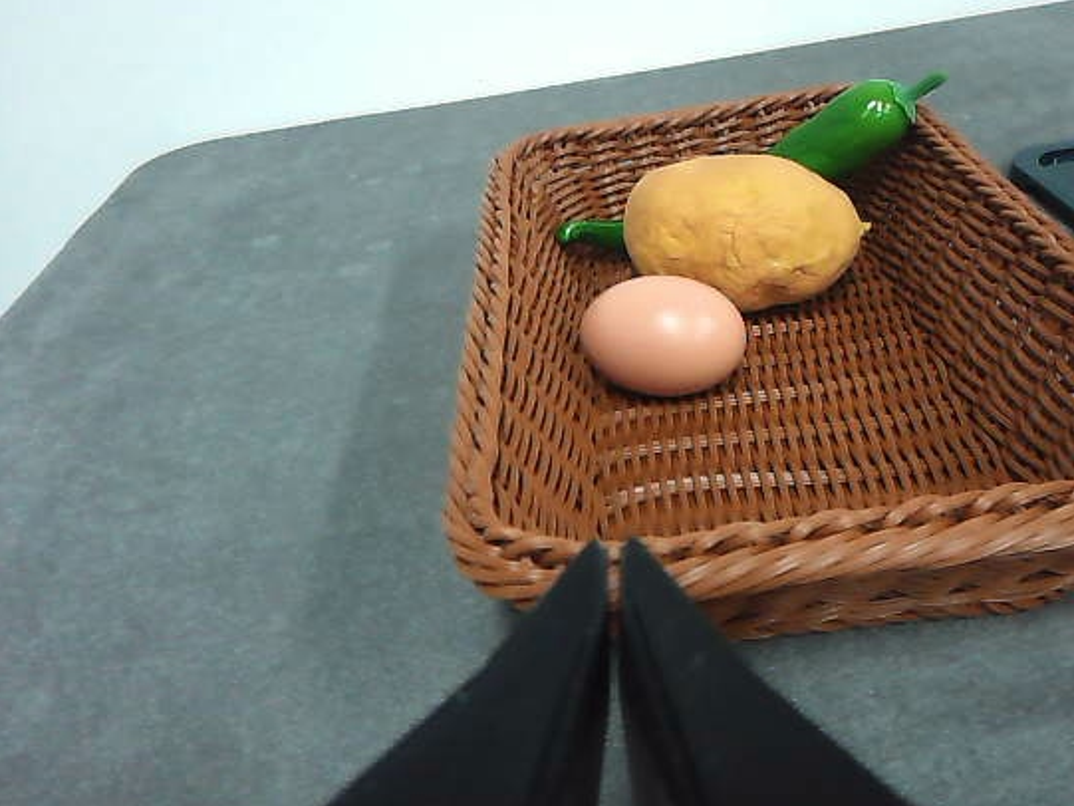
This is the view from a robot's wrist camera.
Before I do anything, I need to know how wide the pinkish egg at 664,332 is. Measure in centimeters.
around 5.8 centimeters
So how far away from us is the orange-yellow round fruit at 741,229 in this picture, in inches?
around 13.2 inches
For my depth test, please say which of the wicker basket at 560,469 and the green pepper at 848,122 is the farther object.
the green pepper
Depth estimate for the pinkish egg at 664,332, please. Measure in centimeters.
around 30.7 centimeters
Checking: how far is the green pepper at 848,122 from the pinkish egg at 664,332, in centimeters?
around 14.2 centimeters
